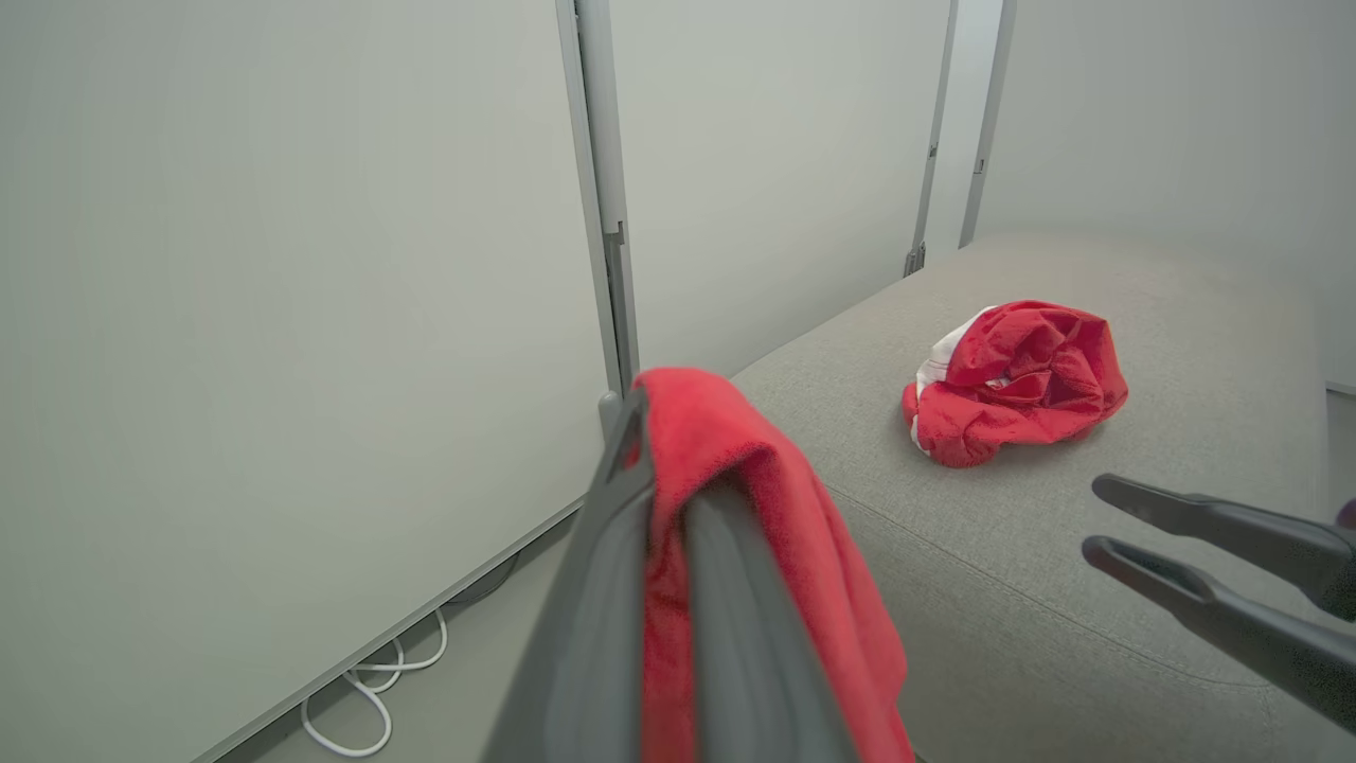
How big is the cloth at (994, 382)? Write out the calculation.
Actual span ≈ 19.1 cm
Edge pixels: (904, 406), (1114, 352)
Span in the image = √((1114 - 904)² + (406 - 352)²) = 217 px
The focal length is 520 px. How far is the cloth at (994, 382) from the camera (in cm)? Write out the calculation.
Distance = focal length × actual span / span in the image = 520 × 19.1 / 217 = 45.8 cm
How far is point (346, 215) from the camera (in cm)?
49.7
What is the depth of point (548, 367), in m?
0.726
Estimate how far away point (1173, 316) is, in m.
0.660
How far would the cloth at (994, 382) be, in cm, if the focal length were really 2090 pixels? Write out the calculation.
Distance = focal length × actual span / span in the image = 2090 × 19.1 / 217 = 184.0 cm
